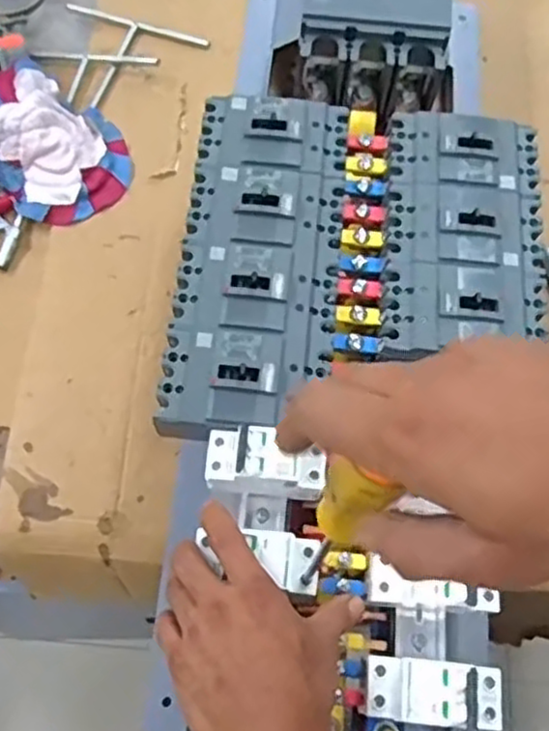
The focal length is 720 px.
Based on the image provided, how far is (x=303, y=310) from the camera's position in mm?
555

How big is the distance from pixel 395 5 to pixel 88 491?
1.757 ft

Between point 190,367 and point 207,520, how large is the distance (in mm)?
118

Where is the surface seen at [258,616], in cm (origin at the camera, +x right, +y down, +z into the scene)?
(-0.9, 14.6, 42.3)

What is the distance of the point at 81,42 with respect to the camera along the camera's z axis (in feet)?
2.840

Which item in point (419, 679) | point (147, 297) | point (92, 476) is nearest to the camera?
point (419, 679)

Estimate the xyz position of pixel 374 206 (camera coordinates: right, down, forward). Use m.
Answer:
(0.087, -0.139, 0.628)

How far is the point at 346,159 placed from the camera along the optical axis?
0.635 metres

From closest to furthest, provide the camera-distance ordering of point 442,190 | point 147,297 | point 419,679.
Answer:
point 419,679, point 442,190, point 147,297

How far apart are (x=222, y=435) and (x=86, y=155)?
15.94 inches

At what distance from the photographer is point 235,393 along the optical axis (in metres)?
0.521

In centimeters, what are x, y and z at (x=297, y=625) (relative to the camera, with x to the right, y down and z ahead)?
(1.3, 15.5, 43.5)

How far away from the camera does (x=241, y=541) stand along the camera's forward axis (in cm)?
46.2

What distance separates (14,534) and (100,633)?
0.705 metres

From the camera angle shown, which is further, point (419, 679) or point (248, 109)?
point (248, 109)

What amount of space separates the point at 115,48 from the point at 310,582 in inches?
26.65

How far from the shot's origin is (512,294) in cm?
56.7

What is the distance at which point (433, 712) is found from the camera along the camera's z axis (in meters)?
0.448

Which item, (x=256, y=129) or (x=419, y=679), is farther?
(x=256, y=129)

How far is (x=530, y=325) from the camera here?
0.562m

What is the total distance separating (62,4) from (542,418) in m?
0.860

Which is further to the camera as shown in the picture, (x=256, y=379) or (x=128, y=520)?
(x=128, y=520)

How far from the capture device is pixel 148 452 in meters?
0.678
